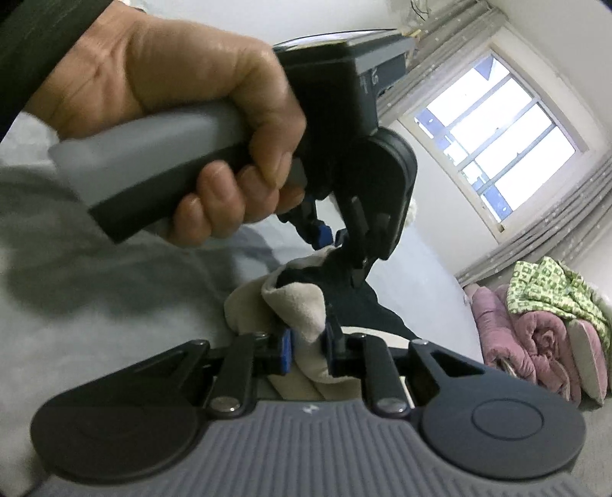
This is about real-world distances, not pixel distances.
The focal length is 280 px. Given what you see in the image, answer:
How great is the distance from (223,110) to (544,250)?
8.444ft

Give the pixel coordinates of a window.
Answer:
[497,133]

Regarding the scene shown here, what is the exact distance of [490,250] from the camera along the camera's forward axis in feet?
6.43

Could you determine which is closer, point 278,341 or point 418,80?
point 278,341

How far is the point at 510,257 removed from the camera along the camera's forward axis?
184.8cm

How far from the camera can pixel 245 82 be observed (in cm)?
9.0

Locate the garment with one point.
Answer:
(298, 301)

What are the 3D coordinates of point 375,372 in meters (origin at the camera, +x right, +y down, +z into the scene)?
(0.018, 0.033, 0.072)

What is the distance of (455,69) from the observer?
198.2 centimetres

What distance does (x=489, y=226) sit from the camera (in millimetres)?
2069

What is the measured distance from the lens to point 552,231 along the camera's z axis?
166.3 cm

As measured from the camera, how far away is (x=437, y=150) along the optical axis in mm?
2242

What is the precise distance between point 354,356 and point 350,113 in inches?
3.94

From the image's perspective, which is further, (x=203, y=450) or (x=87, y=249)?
(x=87, y=249)

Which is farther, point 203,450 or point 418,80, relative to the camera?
point 418,80

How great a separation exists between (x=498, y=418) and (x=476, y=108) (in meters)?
2.95

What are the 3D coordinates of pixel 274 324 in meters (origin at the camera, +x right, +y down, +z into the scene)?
(-0.018, 0.037, 0.145)

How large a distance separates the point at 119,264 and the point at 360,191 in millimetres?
137

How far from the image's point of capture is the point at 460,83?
2124 mm
